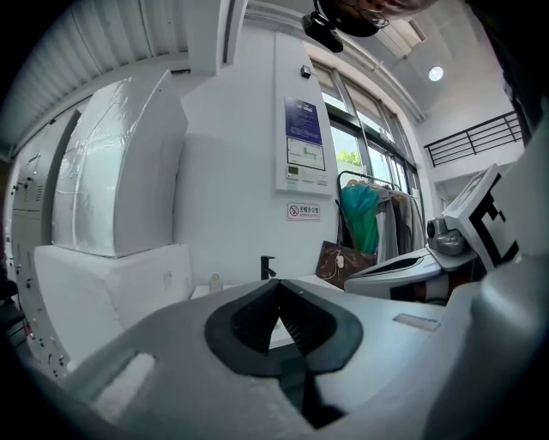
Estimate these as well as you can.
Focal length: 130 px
<question>Which is farther from the spot the photo was taken from, point 298,100 or point 193,307?</question>
<answer>point 298,100</answer>
<question>What's the camera depth reading for point 218,265 in meters? Just the number.</question>
<answer>0.616</answer>
<question>Is point 305,144 further away from the camera than point 378,130?</question>
<answer>No</answer>
<question>Check whether point 321,148 lies at a greater depth than point 255,165.</question>
<answer>Yes</answer>
